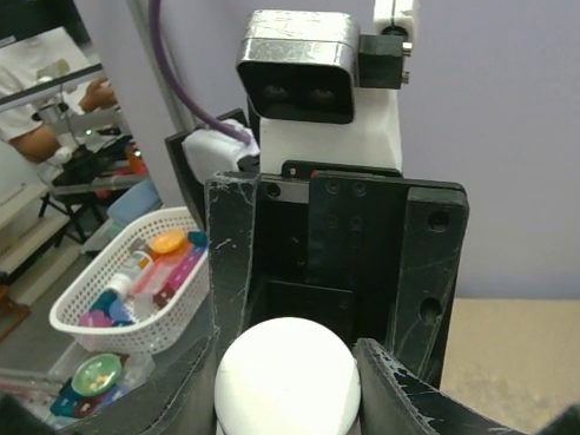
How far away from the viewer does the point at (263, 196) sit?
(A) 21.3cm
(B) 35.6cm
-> A
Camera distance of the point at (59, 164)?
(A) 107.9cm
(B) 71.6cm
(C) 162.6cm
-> C
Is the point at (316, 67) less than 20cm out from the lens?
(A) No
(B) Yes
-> B
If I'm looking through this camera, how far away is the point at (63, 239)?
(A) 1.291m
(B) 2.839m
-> B
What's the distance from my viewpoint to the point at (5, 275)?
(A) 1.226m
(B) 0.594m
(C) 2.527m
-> C
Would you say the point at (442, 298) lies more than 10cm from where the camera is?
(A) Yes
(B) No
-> A
